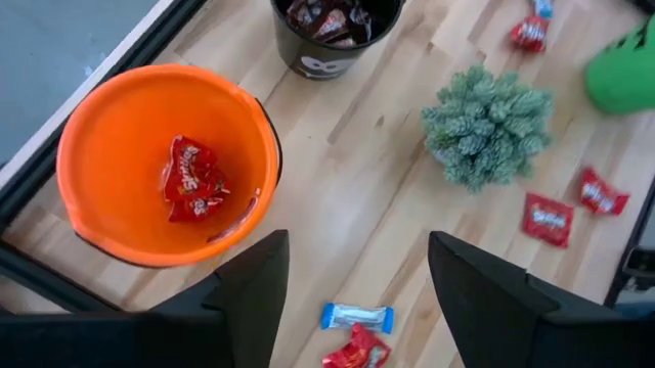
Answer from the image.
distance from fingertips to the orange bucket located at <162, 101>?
27.4 cm
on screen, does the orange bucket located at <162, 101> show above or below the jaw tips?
Above
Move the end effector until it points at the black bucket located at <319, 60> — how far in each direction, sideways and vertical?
Left 2.3 cm and up 6.2 cm
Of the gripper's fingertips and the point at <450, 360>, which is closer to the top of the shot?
The gripper's fingertips
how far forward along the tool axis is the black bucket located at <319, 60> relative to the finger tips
30.2 cm
